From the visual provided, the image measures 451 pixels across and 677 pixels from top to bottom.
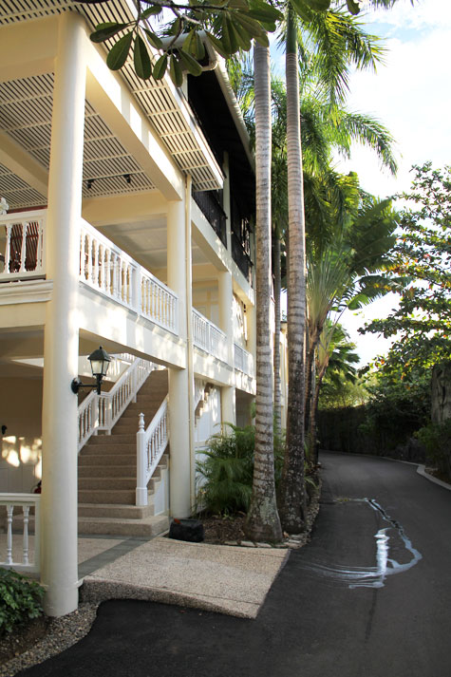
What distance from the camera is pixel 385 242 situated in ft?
58.5

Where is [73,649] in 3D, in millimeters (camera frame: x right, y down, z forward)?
(-1369, 2806, 4688)

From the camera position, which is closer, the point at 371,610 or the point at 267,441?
the point at 371,610

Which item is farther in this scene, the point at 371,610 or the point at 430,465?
the point at 430,465

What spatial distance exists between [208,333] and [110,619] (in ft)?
24.7

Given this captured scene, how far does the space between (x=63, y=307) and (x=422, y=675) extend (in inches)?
188

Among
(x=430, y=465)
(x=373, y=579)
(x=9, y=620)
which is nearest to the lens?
(x=9, y=620)

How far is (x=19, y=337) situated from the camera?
7.09 m

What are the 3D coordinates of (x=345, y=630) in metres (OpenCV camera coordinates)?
(1.16, 2.84, 5.05)

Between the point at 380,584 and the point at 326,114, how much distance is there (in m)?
11.4

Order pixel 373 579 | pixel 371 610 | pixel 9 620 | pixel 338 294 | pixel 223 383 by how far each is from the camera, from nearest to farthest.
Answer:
1. pixel 9 620
2. pixel 371 610
3. pixel 373 579
4. pixel 223 383
5. pixel 338 294

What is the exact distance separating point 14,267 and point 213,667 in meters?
5.68

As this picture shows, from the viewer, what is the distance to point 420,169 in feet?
50.8

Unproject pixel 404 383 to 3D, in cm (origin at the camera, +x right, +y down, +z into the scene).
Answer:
(750, 188, 2188)

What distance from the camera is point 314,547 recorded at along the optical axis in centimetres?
851

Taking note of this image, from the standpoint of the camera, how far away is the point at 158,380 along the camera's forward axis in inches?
531

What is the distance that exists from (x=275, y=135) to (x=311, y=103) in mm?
1325

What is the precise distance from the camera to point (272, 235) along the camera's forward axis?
18062mm

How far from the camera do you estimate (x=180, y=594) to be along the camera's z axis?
5543mm

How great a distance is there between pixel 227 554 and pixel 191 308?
15.7 feet

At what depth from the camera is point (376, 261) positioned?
1827 centimetres

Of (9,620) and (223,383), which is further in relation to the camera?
(223,383)

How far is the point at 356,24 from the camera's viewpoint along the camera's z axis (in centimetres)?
1159
